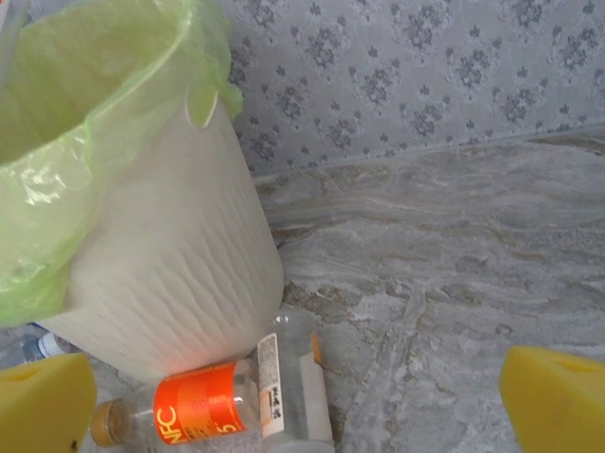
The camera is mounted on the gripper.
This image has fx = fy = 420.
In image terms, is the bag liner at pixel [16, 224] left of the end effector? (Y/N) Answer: Y
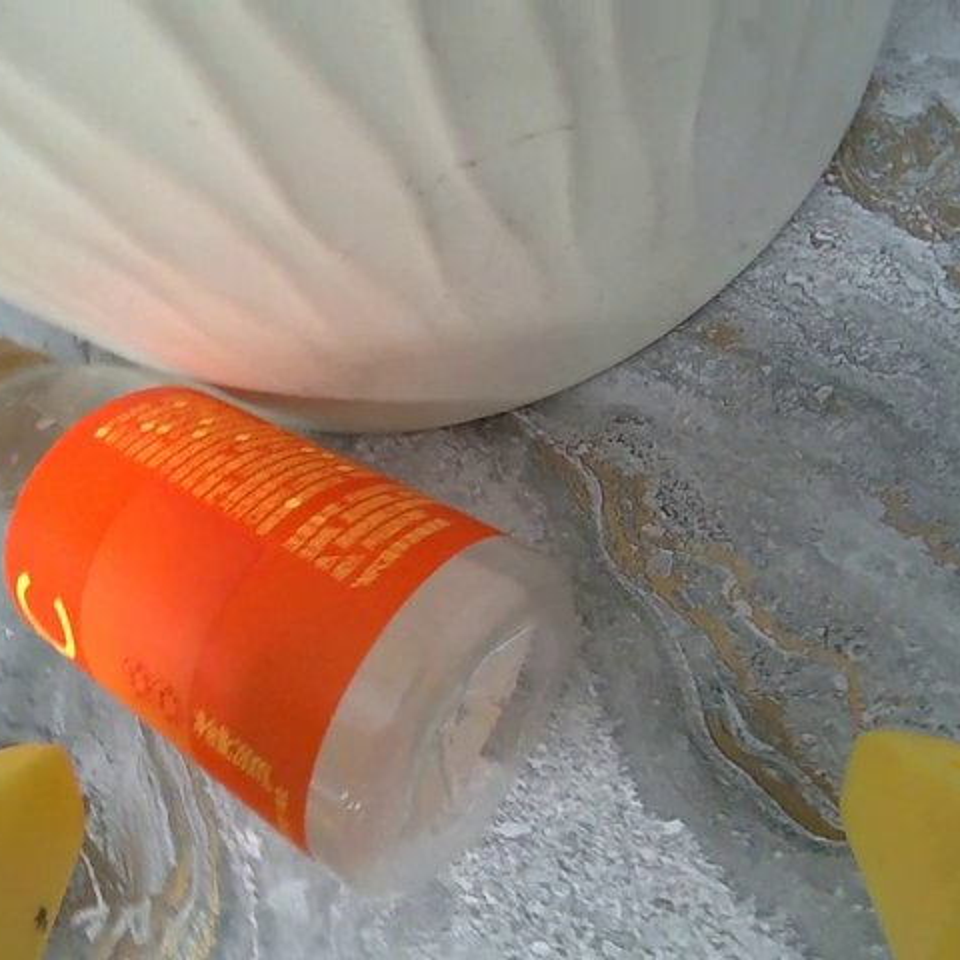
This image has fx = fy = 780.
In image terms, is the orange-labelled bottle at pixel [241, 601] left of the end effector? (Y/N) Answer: Y
